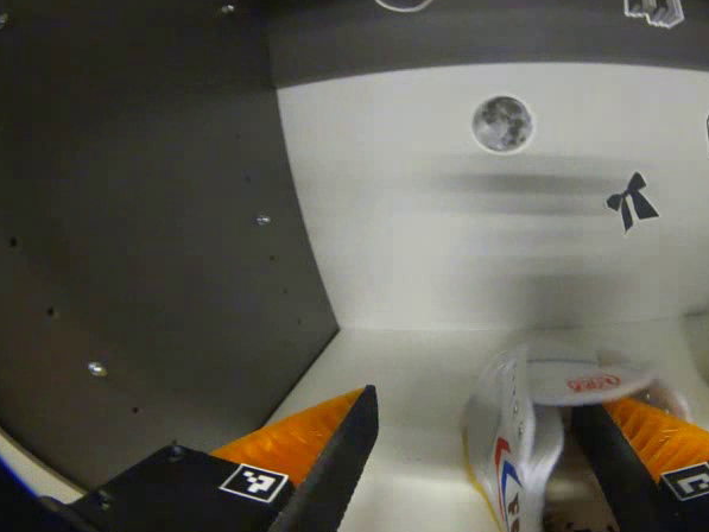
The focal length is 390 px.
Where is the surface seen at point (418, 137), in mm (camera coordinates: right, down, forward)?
(37, -91, 223)

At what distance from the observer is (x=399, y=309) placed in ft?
1.03

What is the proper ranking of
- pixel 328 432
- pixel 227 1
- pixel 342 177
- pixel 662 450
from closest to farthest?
pixel 662 450 → pixel 328 432 → pixel 227 1 → pixel 342 177

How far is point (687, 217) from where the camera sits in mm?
188

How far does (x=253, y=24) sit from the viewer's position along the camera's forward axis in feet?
0.66

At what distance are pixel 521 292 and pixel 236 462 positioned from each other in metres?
0.24

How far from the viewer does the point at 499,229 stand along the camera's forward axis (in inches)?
9.49

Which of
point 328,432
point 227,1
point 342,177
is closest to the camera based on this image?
point 328,432

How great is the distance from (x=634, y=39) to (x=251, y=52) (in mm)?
241

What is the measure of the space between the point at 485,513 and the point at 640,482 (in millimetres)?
113

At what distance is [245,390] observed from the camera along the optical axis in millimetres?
227

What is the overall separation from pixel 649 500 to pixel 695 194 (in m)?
0.24

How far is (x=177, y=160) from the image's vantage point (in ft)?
0.57

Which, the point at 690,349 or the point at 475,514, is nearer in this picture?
the point at 475,514

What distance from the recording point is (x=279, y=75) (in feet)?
0.75

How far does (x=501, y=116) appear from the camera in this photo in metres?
0.20

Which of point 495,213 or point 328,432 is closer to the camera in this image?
point 328,432

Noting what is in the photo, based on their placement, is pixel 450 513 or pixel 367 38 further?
pixel 367 38

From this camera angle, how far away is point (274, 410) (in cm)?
25.5

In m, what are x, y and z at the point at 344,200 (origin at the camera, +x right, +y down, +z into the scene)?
(-0.008, -0.052, 0.269)

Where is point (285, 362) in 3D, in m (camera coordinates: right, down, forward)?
(-0.055, 0.081, 0.275)

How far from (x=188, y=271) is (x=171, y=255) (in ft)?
0.05

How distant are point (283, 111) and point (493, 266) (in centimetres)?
19.9
